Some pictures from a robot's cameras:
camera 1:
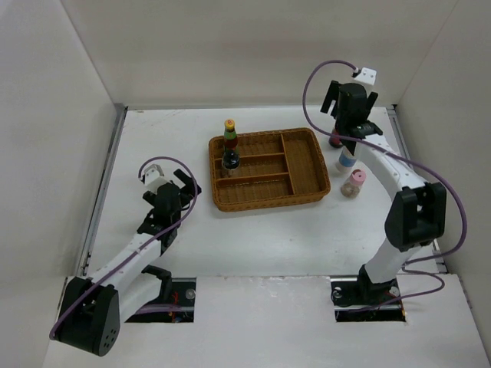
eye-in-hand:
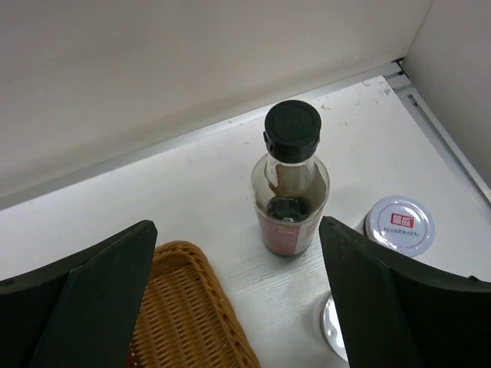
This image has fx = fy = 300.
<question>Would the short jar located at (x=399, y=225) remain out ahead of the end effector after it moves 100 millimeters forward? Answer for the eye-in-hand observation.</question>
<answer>No.</answer>
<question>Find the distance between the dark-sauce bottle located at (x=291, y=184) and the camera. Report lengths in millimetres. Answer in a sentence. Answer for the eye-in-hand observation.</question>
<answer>That's 207 millimeters.</answer>
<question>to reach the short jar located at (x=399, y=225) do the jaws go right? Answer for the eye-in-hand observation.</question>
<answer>Yes.</answer>
